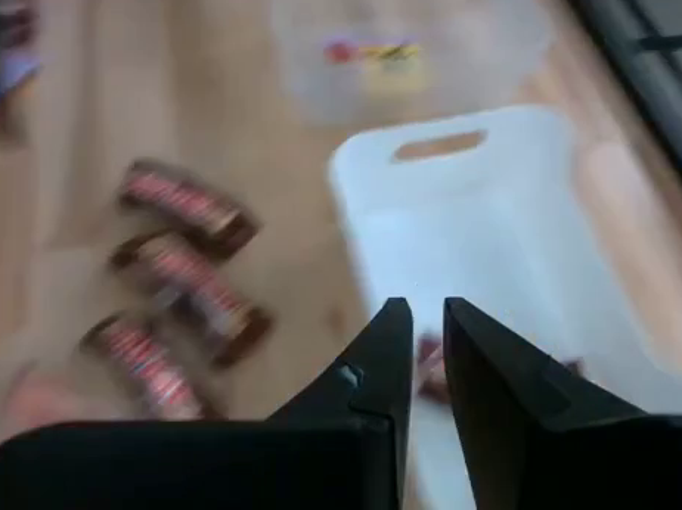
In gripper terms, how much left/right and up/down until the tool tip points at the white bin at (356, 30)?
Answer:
4.2 centimetres left, 8.1 centimetres up
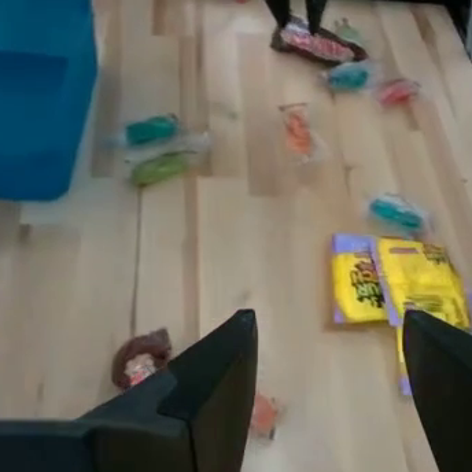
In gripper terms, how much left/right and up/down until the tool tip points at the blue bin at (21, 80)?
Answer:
25.5 centimetres left, 6.5 centimetres up
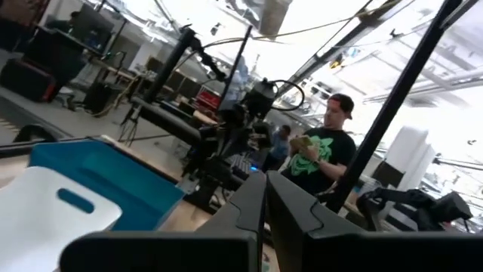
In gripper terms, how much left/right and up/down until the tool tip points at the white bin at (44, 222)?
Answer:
28.8 centimetres left, 17.0 centimetres down
